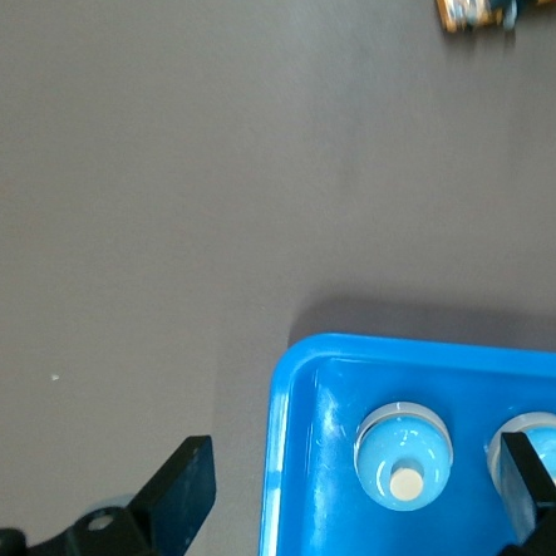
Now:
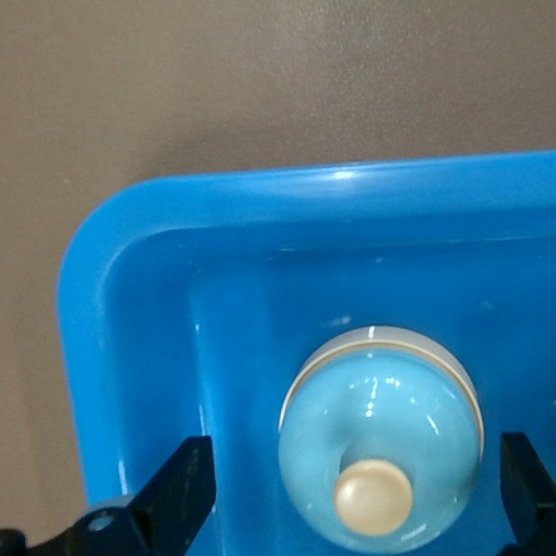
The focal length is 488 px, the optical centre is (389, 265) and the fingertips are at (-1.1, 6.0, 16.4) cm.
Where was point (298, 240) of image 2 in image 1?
[379, 360]
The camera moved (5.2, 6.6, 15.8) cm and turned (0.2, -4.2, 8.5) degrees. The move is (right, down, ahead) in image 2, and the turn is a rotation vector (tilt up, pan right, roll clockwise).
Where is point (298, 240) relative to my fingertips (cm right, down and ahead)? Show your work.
In image 1: (379, 360)
Lens distortion: small
With the camera's turn undone = (379, 360) rotated by (-0.2, 4.2, -8.5) degrees = (429, 360)
Disparity in x = 429 - 298 = 131 px
Pixels from centre = 429 - 389 = 40 px
Depth = (focal length · move right - pixels from centre · move ahead) / disparity = (488 · 5.2 - 40 · 15.8) / 131 = (2537.6 - 632) / 131 = 1905.6 / 131 = 14.5 cm
Right of the camera = (x - centre x) · depth / focal length = (298 - 389) · 14.5 / 488 = -2.7 cm
Down from the camera = (y - centre y) · depth / focal length = (240 - 265) · 14.5 / 488 = -0.7 cm
From the fingertips = (right, down, depth) - fingertips = (-2.7, -0.7, 14.5) - (-1.1, 6.0, 16.4) = (-1.6, -6.7, -1.9) cm
Between the fingers? no
